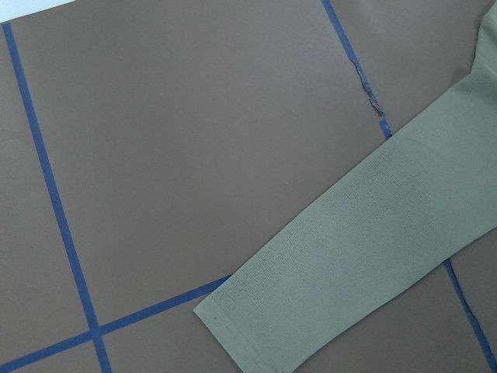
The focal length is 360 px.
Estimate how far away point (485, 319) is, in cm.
41.7
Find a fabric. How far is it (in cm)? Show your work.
Pixel: (418, 200)
Opposite edges: (351, 171), (442, 260)
Span in the image = √((442 - 351)² + (260 - 171)²) = 127 px
True span ≈ 14.9 cm
Distance from the camera = focal length × true span / span in the image = 360 × 14.9 / 127 = 42.2 cm
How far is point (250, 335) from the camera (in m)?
0.40
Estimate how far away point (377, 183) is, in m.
0.44
